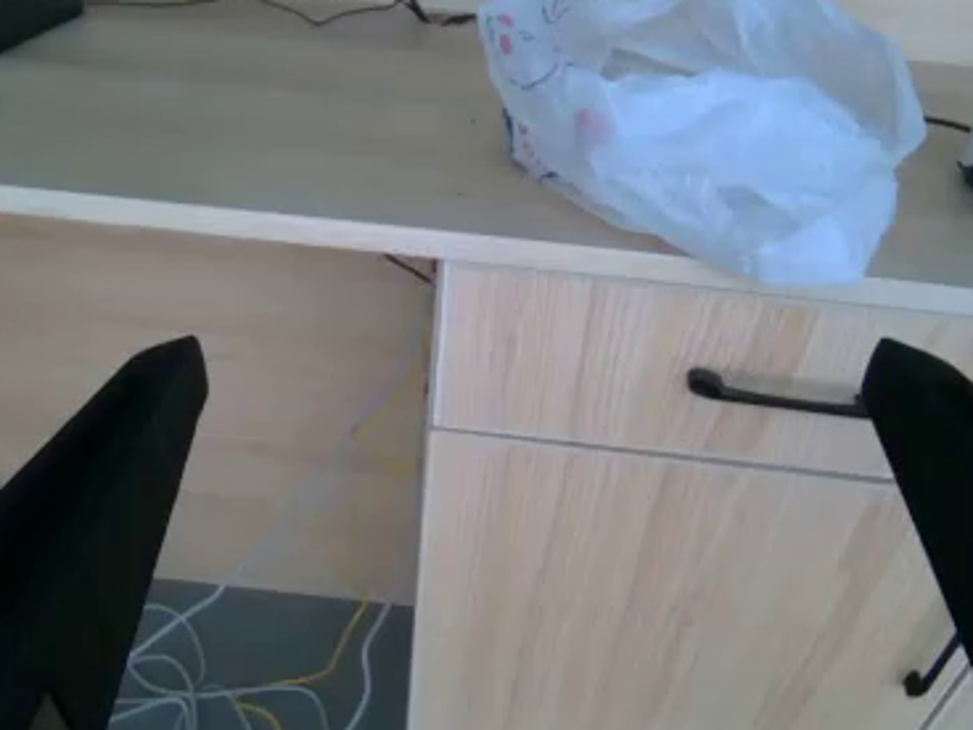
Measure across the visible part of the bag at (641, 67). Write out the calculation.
Real size ≈ 25.6 cm
Edges: (487, 3), (893, 171)
Size in the image = √((893 - 487)² + (171 - 3)²) = 439 px
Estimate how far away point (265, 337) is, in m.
1.09
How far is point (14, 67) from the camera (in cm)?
65.3
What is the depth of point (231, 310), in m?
1.07
